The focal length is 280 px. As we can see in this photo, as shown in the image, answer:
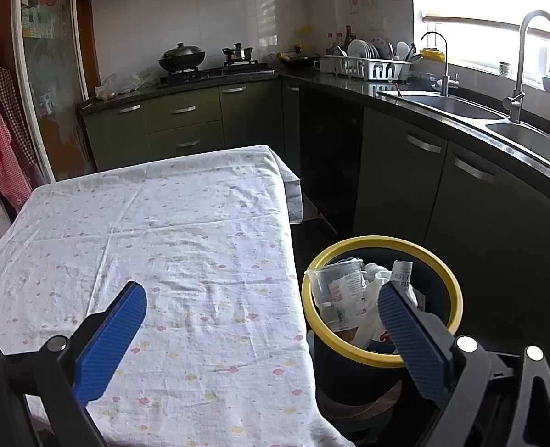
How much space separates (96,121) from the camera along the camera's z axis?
54.28 inches

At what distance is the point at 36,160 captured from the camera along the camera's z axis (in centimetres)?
88.7

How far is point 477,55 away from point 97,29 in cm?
238.7

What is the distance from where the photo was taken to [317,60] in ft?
5.520

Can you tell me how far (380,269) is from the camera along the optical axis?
41.1 cm

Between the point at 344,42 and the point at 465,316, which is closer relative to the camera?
the point at 465,316

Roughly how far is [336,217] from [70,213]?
1.150m

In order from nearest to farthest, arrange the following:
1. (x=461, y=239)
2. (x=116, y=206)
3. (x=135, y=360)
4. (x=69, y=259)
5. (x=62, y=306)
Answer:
(x=135, y=360), (x=62, y=306), (x=69, y=259), (x=116, y=206), (x=461, y=239)

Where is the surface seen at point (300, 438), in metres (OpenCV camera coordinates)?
(0.022, 0.174, 0.179)

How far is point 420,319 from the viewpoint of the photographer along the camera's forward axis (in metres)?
0.080

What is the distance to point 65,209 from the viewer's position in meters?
0.485

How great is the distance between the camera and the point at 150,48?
162.6 cm

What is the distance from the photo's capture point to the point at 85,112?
1320 mm

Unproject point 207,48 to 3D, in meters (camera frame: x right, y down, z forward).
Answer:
(-0.488, -1.286, 1.761)

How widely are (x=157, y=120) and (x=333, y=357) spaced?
1.620m

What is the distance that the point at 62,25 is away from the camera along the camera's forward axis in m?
0.972

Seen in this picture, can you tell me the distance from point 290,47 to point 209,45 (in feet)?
2.101

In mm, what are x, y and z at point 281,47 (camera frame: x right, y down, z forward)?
(66, -1370, 1913)

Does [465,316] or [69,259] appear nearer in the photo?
[69,259]

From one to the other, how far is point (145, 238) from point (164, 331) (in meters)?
0.179

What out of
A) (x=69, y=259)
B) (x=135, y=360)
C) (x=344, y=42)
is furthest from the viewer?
(x=344, y=42)

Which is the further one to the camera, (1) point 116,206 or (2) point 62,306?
(1) point 116,206

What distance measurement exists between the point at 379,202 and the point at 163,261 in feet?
2.699
